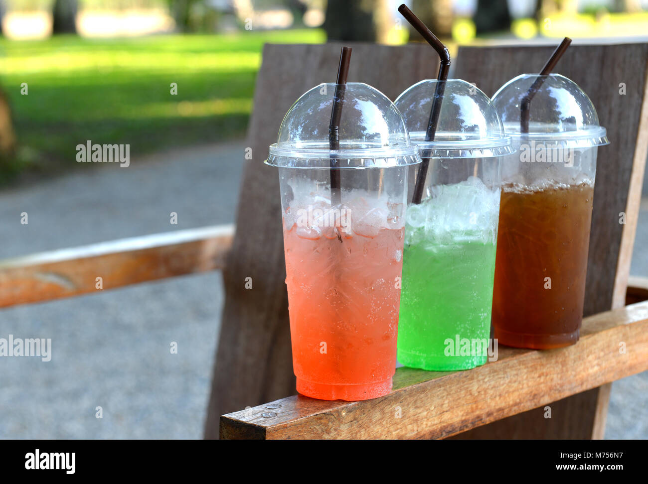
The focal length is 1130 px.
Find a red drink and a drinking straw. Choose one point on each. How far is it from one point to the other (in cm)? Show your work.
Red drink: at (343, 311), depth ≈ 75.4 cm
Drinking straw: at (437, 93), depth ≈ 79.8 cm
Offset across the image ≈ 16.5 cm
Depth offset = 79.8 - 75.4 = 4.4 cm
Straight-line distance = √(offset across the image² + depth offset²) = √(16.5² + 4.4²) = 17.1 cm
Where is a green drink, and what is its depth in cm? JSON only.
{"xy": [449, 226], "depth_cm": 80.1}
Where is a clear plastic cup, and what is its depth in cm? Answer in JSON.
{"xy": [344, 238], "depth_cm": 74.2}
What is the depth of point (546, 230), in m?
0.85
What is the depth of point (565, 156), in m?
0.85
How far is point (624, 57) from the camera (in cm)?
101.6
